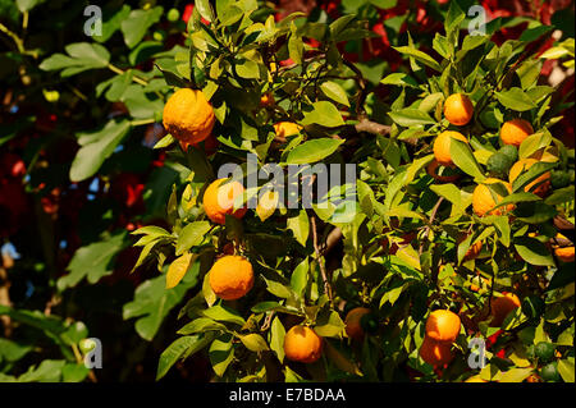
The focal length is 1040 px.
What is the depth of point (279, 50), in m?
1.453
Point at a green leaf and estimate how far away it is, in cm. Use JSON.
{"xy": [156, 302], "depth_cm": 191.1}
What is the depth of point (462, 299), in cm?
139.4
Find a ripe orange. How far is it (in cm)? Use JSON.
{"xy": [188, 115], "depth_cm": 134.9}
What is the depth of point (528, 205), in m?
1.282
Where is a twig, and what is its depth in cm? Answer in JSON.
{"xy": [320, 262], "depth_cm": 142.5}
